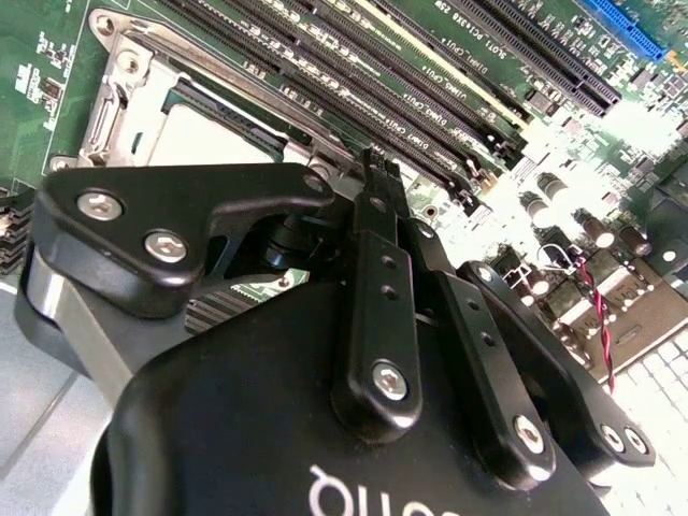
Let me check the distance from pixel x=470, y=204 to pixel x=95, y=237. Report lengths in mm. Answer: About 118 mm
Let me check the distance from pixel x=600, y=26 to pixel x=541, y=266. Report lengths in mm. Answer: About 87 mm
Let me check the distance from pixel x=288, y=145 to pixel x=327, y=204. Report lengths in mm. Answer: About 43 mm
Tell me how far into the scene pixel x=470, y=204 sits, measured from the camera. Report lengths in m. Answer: About 0.149 m
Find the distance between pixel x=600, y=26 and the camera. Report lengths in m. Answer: About 0.132 m
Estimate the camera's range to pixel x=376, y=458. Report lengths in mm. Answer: About 64 mm
